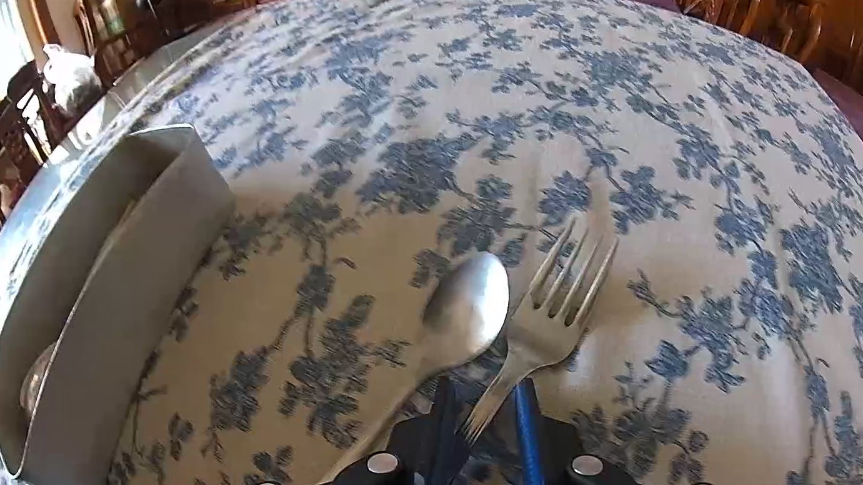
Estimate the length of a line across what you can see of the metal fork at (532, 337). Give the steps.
True size ≈ 2.5 cm
Edge pixels: (508, 325), (568, 355)
Size in the image = √((568 - 508)² + (355 - 325)²) = 67 px
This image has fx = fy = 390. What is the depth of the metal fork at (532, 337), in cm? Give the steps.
Distance from the camera = focal length · true size / size in the image = 390 · 2.5 / 67 = 14.6 cm
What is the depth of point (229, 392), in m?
0.130
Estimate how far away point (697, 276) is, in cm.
15.6
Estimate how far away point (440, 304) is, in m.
0.144
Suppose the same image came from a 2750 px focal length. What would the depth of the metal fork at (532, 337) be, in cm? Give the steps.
Distance from the camera = focal length · true size / size in the image = 2750 · 2.5 / 67 = 102.6 cm
